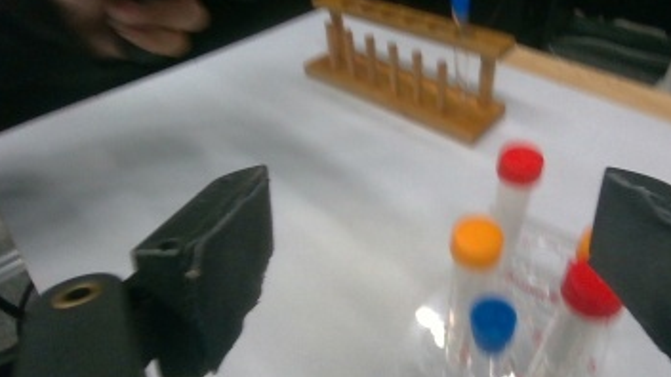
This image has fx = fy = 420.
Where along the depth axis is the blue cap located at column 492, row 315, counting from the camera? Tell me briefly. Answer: Measured from the camera, the blue cap located at column 492, row 315 is 5.7 inches away.
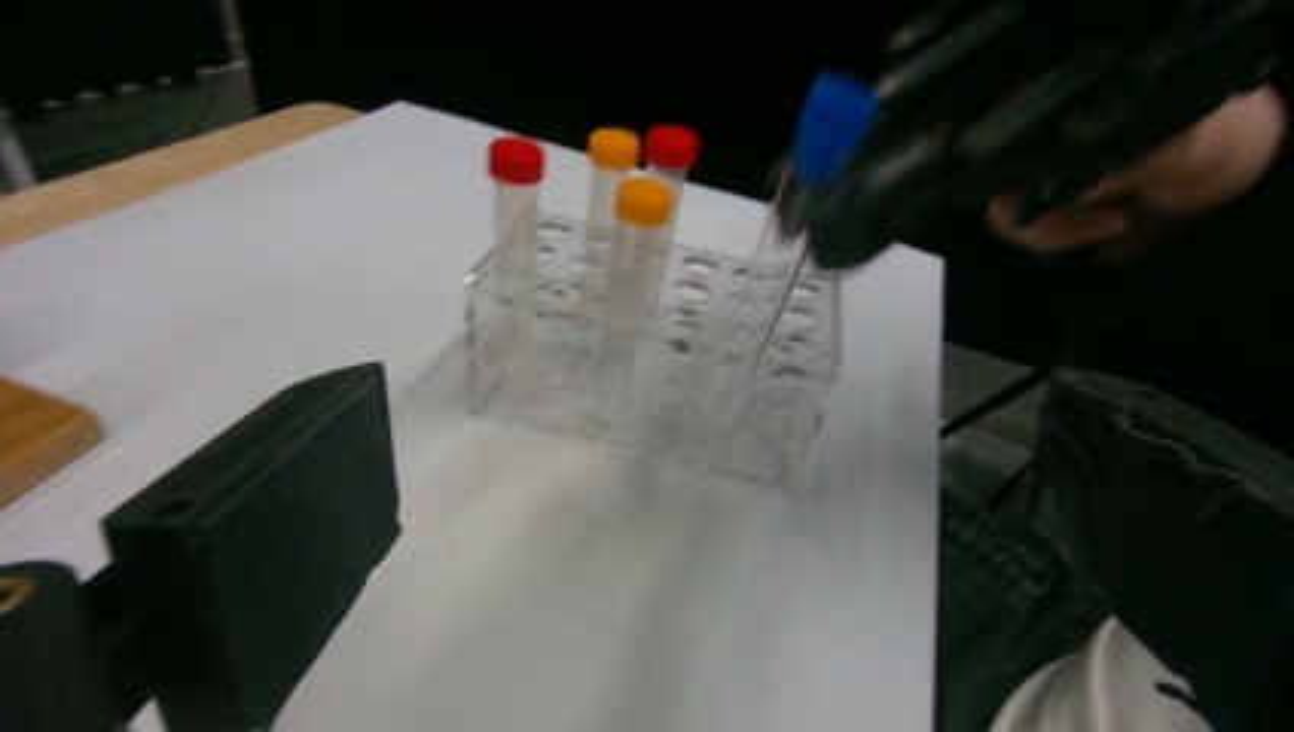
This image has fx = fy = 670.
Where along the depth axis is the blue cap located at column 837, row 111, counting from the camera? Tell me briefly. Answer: Measured from the camera, the blue cap located at column 837, row 111 is 6.3 inches away.
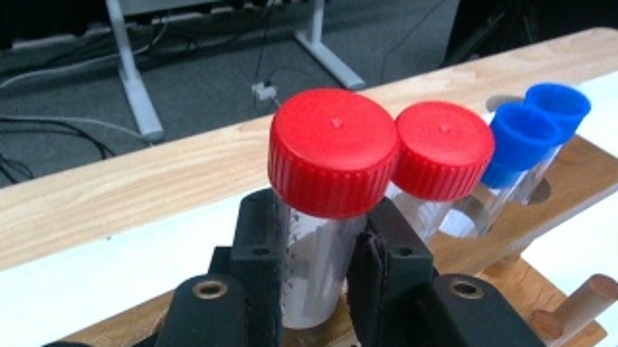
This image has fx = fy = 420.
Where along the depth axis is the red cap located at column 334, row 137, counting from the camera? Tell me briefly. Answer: Measured from the camera, the red cap located at column 334, row 137 is 2.4 inches away.
